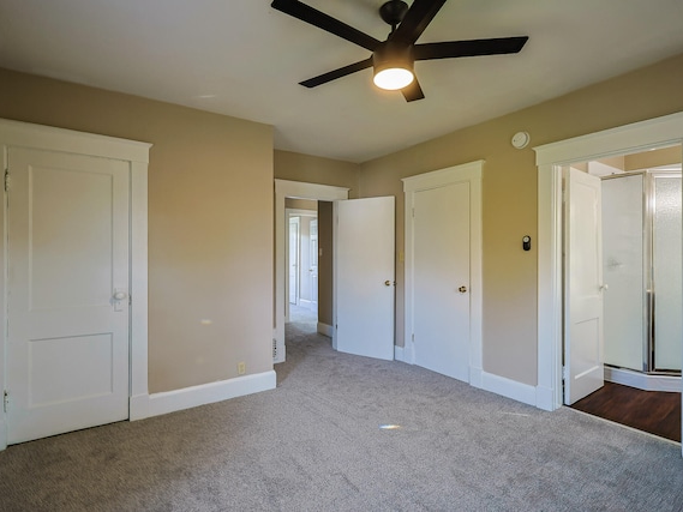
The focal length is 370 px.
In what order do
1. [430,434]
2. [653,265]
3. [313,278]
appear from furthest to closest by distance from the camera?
[313,278]
[653,265]
[430,434]

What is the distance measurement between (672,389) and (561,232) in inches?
78.5

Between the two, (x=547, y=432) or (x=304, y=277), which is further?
(x=304, y=277)

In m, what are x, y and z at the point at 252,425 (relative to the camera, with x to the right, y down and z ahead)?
(-0.66, 1.26, 2.71)

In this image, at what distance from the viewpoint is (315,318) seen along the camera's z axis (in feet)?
23.3

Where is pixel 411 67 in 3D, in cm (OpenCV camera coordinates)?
(33, -89, 172)

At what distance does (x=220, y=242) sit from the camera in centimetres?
319

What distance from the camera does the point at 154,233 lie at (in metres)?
2.89

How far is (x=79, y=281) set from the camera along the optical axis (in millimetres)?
2618

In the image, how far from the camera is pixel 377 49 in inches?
67.2

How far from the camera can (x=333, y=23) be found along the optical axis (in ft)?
5.03

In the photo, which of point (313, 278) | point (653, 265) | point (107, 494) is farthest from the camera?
point (313, 278)

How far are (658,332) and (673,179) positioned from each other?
1.49 meters

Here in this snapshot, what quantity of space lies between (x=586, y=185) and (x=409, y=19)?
8.71 ft

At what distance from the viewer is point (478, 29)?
6.57 ft

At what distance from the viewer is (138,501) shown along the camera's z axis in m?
1.88

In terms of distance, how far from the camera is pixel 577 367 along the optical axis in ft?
10.5

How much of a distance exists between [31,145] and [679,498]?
438 centimetres

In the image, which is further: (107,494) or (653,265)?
(653,265)

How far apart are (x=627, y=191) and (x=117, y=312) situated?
482 cm

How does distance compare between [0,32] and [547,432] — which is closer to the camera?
[0,32]

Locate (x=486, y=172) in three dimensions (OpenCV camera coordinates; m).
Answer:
(1.36, -0.79, 3.43)

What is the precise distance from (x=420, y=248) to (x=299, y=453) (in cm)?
252
